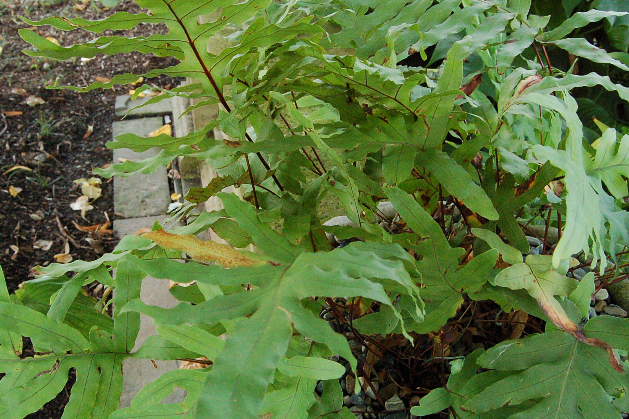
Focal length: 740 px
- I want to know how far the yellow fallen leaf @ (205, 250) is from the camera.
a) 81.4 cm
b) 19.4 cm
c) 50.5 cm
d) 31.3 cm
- a) 81.4 cm
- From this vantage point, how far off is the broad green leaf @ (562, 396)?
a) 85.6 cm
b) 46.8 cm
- a) 85.6 cm
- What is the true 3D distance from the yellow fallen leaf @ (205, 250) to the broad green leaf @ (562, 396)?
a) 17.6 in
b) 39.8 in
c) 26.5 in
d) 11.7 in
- a) 17.6 in
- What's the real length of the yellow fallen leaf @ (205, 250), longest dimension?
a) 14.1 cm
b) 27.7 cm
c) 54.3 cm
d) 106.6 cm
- a) 14.1 cm
